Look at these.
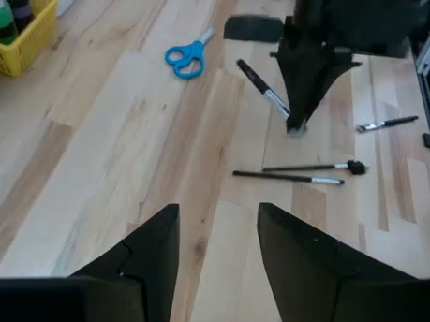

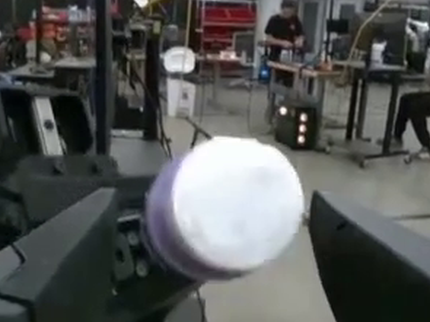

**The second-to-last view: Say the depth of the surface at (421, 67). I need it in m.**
0.600

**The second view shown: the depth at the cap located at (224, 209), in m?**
0.097

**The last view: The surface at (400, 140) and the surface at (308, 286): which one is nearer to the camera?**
surface at (308, 286)

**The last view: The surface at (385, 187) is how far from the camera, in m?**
4.104

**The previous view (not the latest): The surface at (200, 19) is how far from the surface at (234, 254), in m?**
0.376

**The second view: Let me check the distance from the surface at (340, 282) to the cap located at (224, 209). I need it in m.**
0.026

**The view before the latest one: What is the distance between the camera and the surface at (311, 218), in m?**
0.365

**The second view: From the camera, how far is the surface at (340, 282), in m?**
0.095

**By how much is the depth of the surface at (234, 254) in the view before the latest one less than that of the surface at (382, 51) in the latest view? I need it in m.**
4.592

